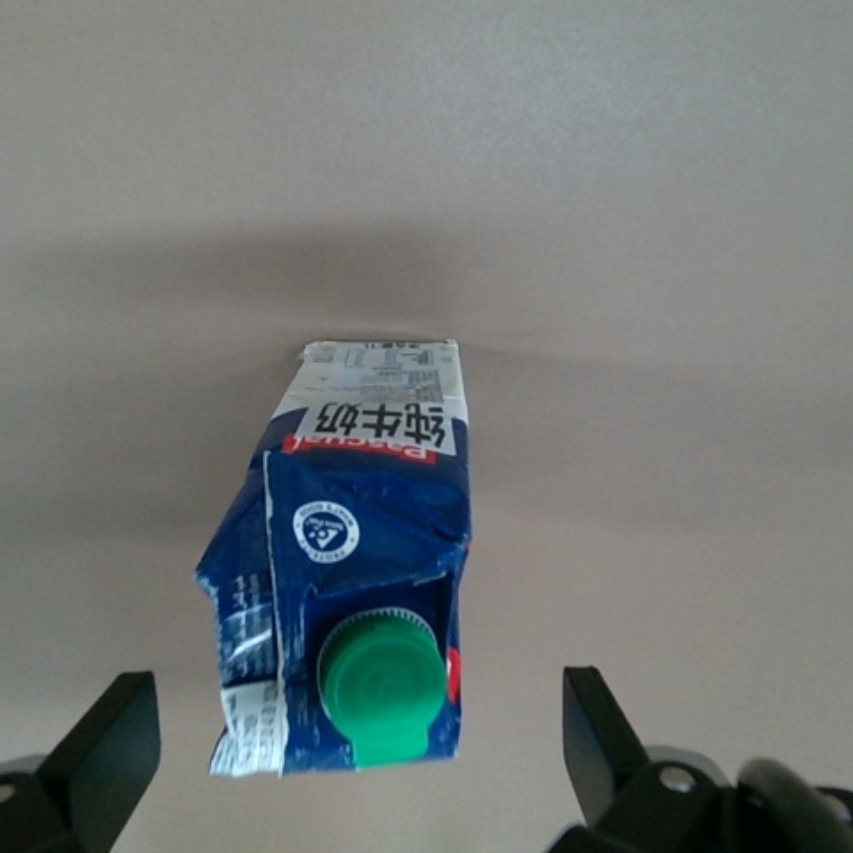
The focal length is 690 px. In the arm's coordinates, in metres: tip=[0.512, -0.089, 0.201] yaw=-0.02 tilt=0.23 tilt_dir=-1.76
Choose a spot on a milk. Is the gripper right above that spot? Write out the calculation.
Milk: at (363, 535)
Going straight down, the gripper lands at: (360, 679)
Error right in the picture ≈ 0.000 m
Error up in the picture ≈ 0.026 m
Picture right, in the arm's axes = (cos(yaw), sin(yaw)) = (cos(-0.02), sin(-0.02)) = (1.000, -0.020)
Picture up, in the arm's axes = (-sin(yaw), cos(yaw)) = (0.020, 1.000)
Move = error right × picture right + error up × picture up = 0.000 × (1.000, -0.020) + 0.026 × (0.020, 1.000) = (0.001, 0.026) m
Target = tip + move = (0.512, -0.089) + (0.001, 0.026) = (0.513, -0.063) m
Distance to move = √(0.001² + 0.026²) = 0.026 m
Lined up (within 0.02 m)? 0.026 ≥ 0.02, so no
